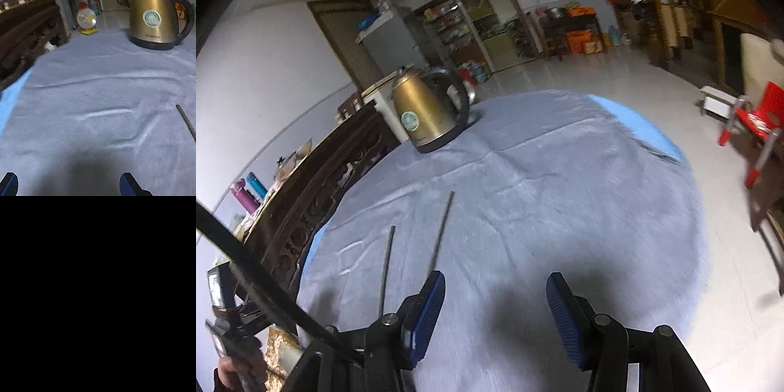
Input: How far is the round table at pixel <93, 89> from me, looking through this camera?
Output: Its depth is about 33.2 centimetres.
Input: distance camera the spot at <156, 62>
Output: Maybe 40.0 centimetres.
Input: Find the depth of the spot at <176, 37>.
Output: It's roughly 45.6 centimetres from the lens.
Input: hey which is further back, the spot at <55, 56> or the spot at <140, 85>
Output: The spot at <55, 56> sits farther back.
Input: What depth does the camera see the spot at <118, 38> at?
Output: Maybe 55.6 centimetres.
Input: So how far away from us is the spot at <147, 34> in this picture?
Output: Maybe 44.5 centimetres.
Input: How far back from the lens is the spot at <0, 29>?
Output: Around 34.4 centimetres.
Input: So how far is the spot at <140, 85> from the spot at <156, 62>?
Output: That's roughly 12.2 centimetres.
